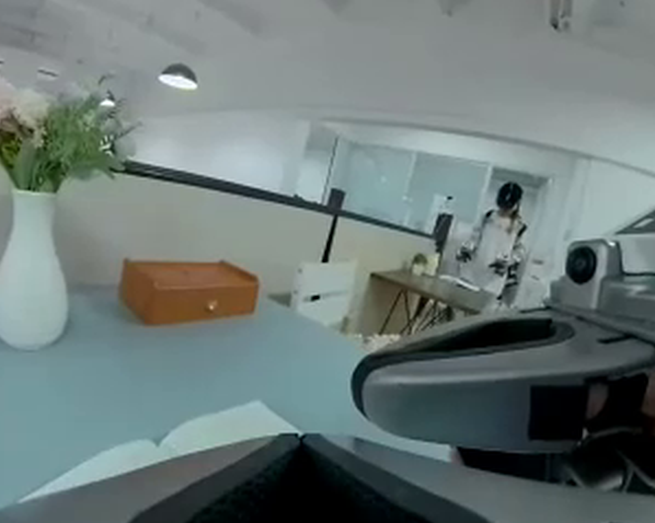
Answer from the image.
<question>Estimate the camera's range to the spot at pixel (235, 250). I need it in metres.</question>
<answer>0.904m</answer>
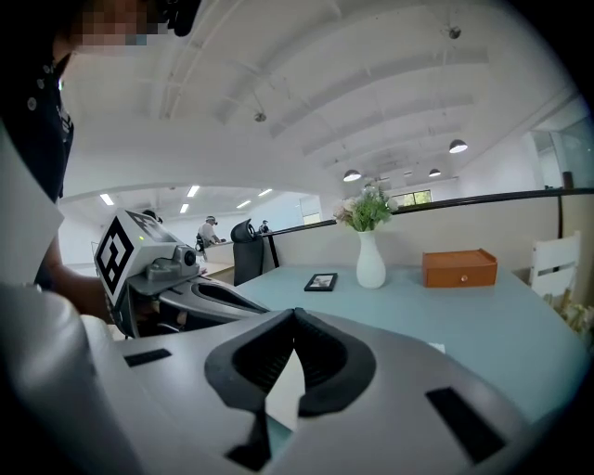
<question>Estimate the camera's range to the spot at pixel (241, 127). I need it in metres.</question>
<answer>2.519m</answer>
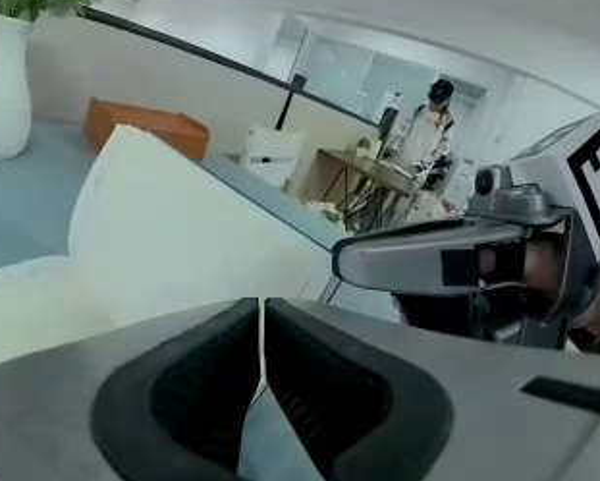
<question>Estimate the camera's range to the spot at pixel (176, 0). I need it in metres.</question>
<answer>3.633m</answer>
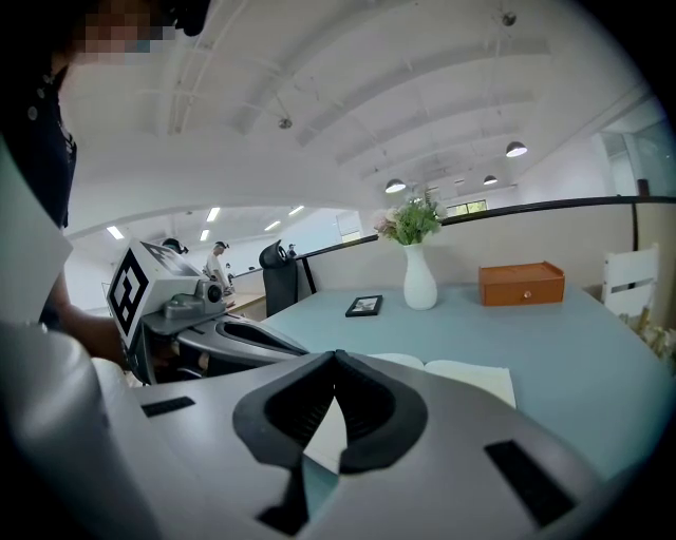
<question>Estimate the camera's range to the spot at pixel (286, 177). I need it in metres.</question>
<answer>2.860m</answer>
